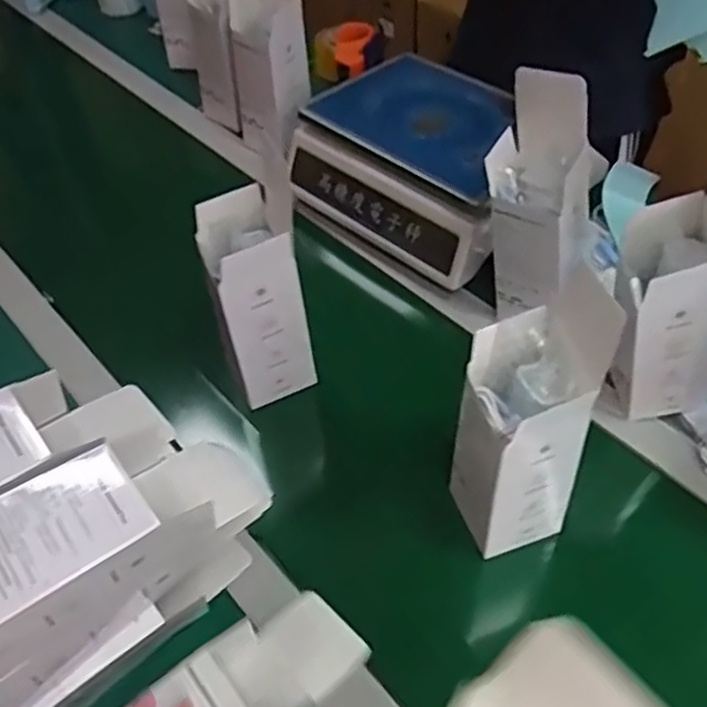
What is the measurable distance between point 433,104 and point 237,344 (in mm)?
413

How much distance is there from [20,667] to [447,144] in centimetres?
66.3

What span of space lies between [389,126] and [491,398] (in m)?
0.447

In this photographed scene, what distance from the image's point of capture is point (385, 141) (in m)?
0.859

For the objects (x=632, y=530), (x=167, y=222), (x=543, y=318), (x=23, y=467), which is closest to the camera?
(x=23, y=467)

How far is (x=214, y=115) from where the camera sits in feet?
3.430

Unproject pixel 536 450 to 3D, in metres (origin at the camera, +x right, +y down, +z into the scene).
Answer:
(0.124, 0.066, 0.499)

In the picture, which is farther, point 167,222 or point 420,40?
point 420,40

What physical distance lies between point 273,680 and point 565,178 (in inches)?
17.62

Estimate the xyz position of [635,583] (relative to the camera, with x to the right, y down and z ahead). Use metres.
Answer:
(0.291, 0.238, 0.761)

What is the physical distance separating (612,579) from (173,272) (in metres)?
1.096

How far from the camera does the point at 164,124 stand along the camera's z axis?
1.454 meters

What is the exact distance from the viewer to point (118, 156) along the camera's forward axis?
1446mm

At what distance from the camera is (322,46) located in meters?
1.069

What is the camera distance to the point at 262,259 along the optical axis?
59.3 cm

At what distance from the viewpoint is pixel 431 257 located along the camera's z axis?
78.1 centimetres

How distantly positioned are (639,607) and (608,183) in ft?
1.529

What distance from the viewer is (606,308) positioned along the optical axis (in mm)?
463

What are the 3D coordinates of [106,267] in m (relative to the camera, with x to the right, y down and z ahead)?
(-0.493, -0.171, 1.472)

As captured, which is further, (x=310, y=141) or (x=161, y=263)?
(x=161, y=263)

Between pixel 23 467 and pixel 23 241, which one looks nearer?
pixel 23 467

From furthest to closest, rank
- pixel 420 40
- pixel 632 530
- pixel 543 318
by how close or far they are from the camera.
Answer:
pixel 420 40
pixel 632 530
pixel 543 318

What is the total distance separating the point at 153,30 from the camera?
1.312 m
